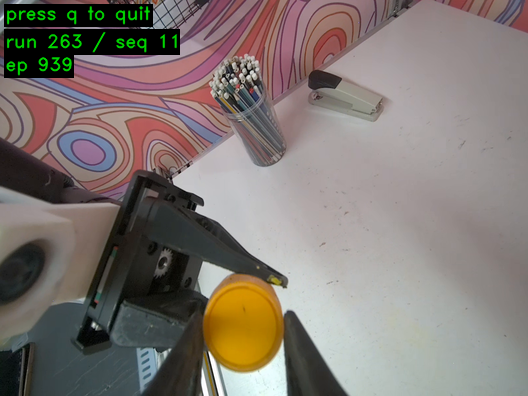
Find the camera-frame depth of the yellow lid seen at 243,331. Somewhere near 0.088 meters.
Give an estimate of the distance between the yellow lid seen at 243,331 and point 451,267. 0.340 meters
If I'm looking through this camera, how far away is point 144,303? It's 0.118 meters away.
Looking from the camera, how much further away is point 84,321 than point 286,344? About 0.031 meters further away.
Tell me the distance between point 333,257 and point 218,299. Roughly 0.305 meters in a straight line.
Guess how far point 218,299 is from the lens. Estimated at 0.090 meters.
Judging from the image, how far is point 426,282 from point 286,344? Roughly 0.312 meters.
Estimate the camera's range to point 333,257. Close to 0.363 meters.
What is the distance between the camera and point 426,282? I'd say 0.315 meters.
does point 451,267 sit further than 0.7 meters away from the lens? nope
